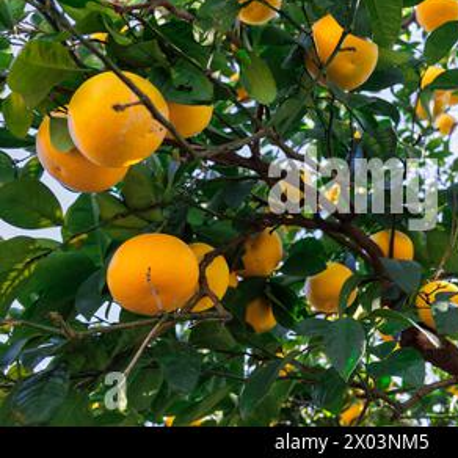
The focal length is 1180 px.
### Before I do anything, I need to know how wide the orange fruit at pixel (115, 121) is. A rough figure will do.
Roughly 0.08m.

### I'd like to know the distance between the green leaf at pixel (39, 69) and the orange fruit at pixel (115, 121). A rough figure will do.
Roughly 0.07m.

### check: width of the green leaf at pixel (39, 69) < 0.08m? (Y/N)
Y.

